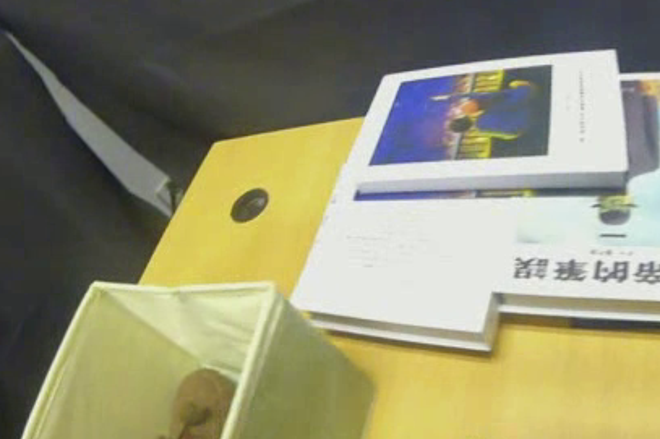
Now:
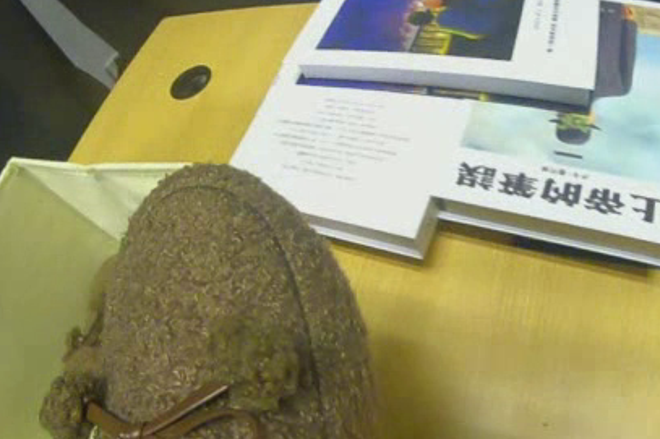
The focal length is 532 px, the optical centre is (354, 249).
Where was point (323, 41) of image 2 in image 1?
[374, 157]
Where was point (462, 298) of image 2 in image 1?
[532, 383]
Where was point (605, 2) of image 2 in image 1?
[625, 82]
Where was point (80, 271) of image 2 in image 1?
[164, 385]
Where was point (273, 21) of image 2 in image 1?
[321, 140]
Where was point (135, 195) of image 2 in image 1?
[216, 314]
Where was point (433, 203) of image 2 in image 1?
[494, 298]
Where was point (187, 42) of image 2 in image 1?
[240, 166]
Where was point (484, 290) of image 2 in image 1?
[550, 373]
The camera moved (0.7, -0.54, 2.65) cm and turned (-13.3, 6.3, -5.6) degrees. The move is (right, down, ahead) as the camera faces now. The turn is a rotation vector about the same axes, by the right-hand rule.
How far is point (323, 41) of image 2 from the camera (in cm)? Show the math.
Match in image 1: (374, 157)
Lens distortion: too large to triangulate
Depth by eye ≈ 39.1 cm
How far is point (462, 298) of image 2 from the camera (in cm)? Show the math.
Match in image 1: (532, 383)
Lens distortion: too large to triangulate
Depth by eye ≈ 37.1 cm
